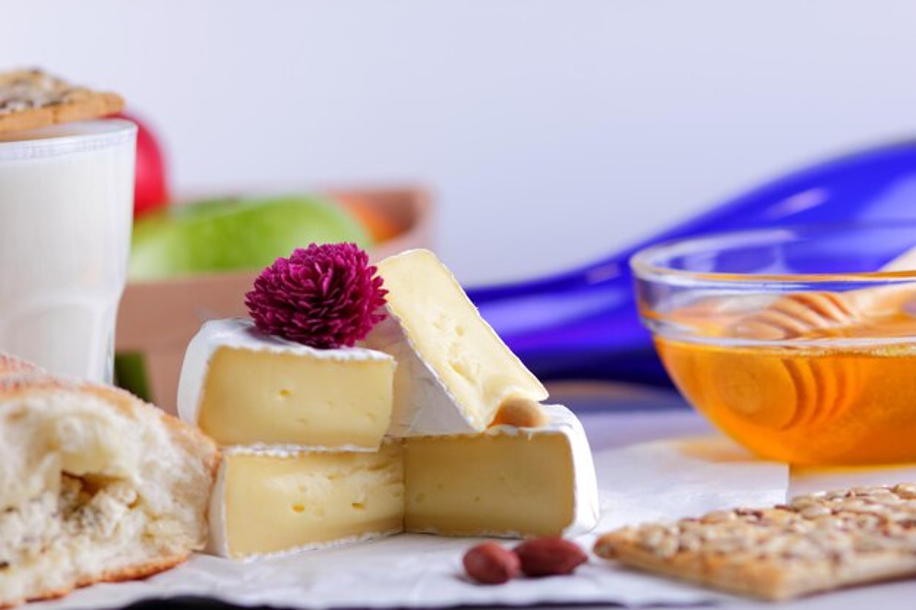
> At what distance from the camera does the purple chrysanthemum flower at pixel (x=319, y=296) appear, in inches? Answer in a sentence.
From the viewpoint of this photo, the purple chrysanthemum flower at pixel (x=319, y=296) is 26.4 inches away.
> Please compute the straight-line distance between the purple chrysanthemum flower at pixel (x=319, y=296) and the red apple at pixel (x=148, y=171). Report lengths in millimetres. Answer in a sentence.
The estimated distance from the red apple at pixel (x=148, y=171) to the purple chrysanthemum flower at pixel (x=319, y=296) is 364 millimetres.
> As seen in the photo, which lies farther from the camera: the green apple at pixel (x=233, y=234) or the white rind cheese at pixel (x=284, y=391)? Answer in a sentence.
Between the green apple at pixel (x=233, y=234) and the white rind cheese at pixel (x=284, y=391), the object deeper in the scene is the green apple.
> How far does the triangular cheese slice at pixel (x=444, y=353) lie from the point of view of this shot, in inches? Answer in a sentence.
Measured from the camera, the triangular cheese slice at pixel (x=444, y=353) is 26.8 inches away.
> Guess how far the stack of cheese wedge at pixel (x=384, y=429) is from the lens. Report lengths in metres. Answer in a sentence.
The camera sees the stack of cheese wedge at pixel (x=384, y=429) at a depth of 0.675 metres.
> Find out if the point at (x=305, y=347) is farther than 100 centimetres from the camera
no
